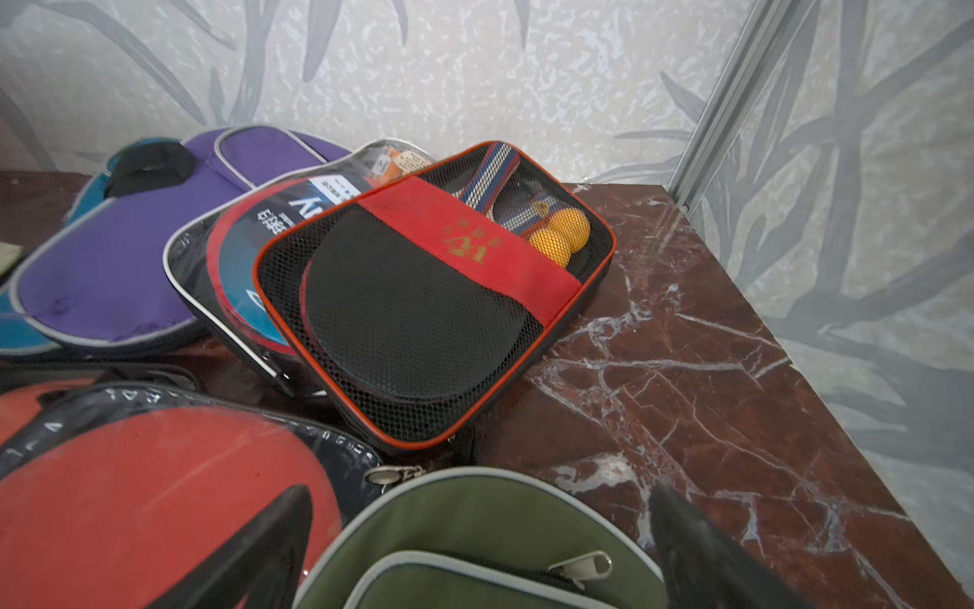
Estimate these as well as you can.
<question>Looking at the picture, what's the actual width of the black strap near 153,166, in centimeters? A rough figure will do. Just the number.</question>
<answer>4</answer>
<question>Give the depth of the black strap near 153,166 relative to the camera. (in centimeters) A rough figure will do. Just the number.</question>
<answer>28</answer>
